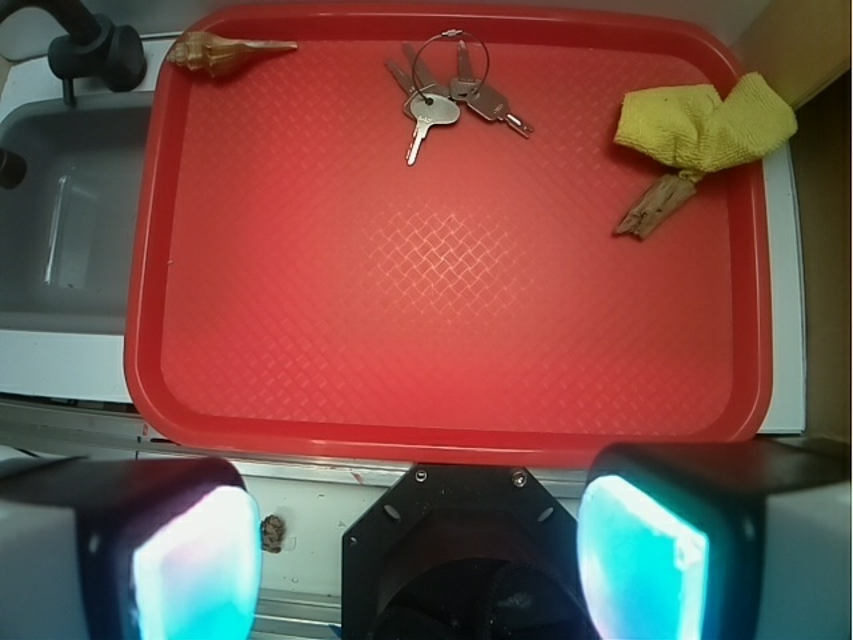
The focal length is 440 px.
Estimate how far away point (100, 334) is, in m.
0.309
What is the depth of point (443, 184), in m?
0.289
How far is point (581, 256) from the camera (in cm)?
28.1
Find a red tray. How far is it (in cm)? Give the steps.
Position in the image: (440, 346)
Edge pixels: (139, 222), (767, 244)
Apparent span = sqrt((767 - 139)**2 + (244 - 222)**2) = 628 px
True span ~ 40.9 cm
Depth = focal length * true span / apparent span = 440 * 40.9 / 628 = 28.7 cm
